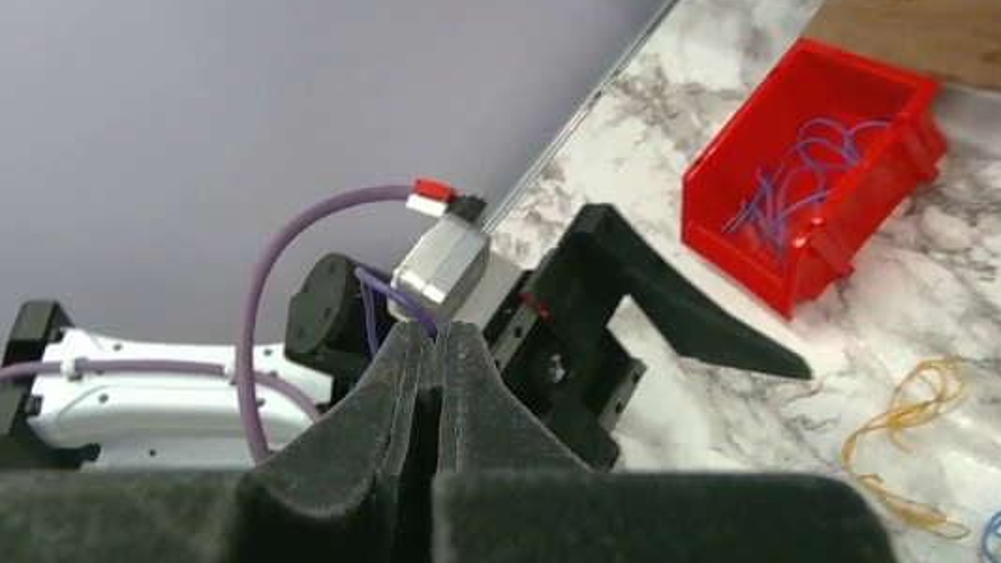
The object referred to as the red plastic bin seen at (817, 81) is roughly 18.3 cm long.
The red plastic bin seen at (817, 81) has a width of 13.1 cm.
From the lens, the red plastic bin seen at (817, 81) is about 56.8 cm away.
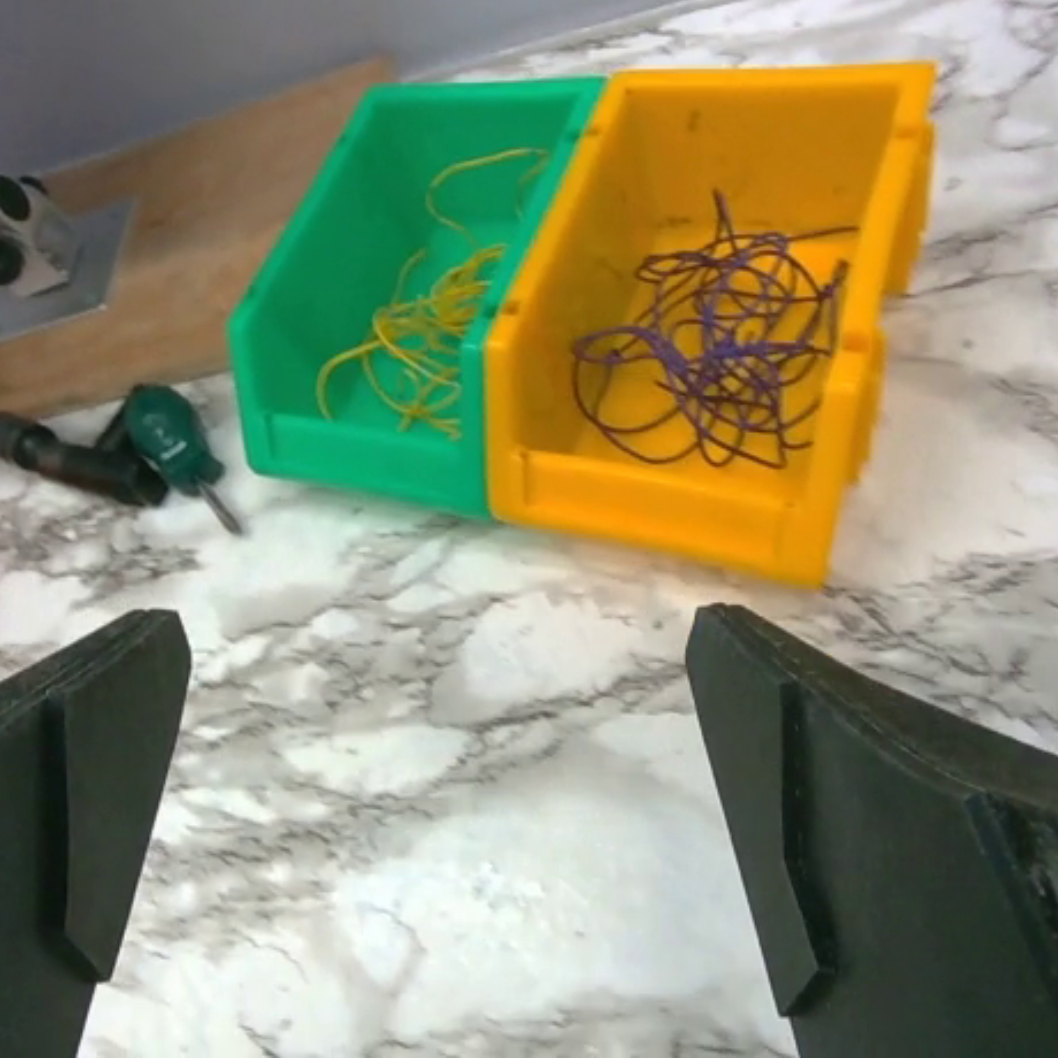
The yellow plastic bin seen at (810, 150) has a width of 12.1 cm.
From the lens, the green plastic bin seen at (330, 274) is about 40.4 cm away.
